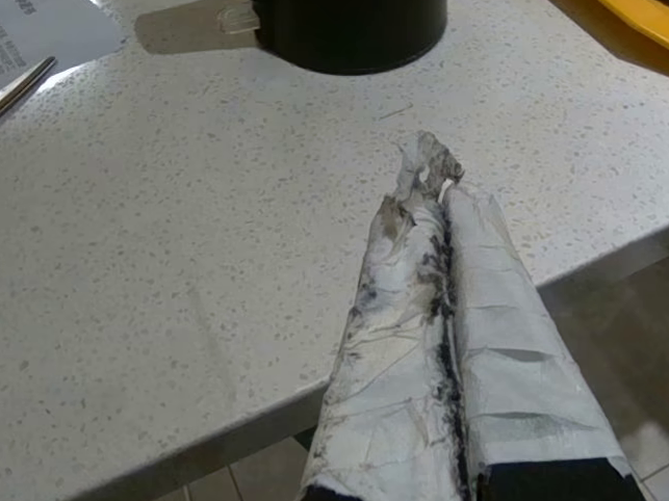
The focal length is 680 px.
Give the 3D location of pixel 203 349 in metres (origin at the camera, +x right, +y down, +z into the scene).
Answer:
(-0.062, 0.047, 0.326)

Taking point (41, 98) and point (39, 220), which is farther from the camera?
point (41, 98)

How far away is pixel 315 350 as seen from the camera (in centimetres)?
32.1

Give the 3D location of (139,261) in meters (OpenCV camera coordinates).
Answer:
(-0.101, 0.006, 0.360)

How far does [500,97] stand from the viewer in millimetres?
427

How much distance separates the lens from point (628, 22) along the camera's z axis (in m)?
0.43

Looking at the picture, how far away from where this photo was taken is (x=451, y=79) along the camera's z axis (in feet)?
1.45

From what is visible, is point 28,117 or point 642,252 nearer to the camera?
point 642,252

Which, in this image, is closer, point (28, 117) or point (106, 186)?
point (106, 186)

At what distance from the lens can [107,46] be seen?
0.48m

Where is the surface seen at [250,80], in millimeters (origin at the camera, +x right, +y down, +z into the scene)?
(-55, -112, 449)

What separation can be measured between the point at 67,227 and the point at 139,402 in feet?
0.40

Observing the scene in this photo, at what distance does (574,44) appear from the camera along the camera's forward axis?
46.0 centimetres

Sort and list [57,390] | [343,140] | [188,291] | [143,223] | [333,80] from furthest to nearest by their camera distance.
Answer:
1. [333,80]
2. [343,140]
3. [143,223]
4. [188,291]
5. [57,390]

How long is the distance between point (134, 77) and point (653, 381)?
3.505 feet

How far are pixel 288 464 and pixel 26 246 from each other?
869 mm

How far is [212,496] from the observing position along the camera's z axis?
113.6cm

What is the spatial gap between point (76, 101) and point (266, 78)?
4.83 inches

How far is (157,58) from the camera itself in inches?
18.44

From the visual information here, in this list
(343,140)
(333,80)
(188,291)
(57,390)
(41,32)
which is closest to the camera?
(57,390)

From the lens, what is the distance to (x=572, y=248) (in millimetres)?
350

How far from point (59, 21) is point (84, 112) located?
10.8 cm

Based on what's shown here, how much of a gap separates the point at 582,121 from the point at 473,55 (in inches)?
3.59
